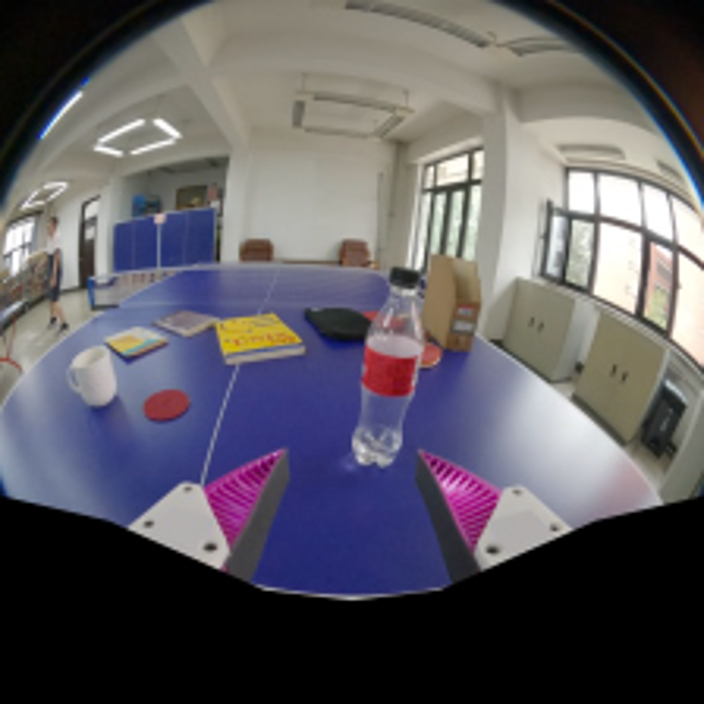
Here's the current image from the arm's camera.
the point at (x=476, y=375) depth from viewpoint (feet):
2.0
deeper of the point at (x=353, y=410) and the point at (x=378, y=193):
point at (x=378, y=193)
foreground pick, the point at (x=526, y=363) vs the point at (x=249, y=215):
point at (x=526, y=363)
